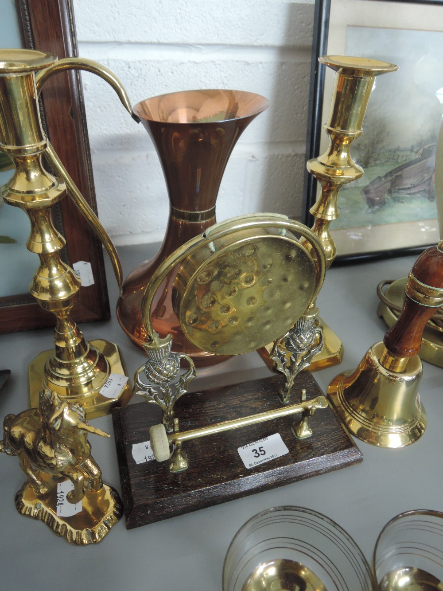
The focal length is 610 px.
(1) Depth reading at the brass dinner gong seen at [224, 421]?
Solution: About 50.3cm.
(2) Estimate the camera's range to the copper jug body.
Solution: Depth: 50.2cm.
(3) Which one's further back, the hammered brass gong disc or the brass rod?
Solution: The brass rod, I'd say.
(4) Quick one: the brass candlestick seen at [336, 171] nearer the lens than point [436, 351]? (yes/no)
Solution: Yes
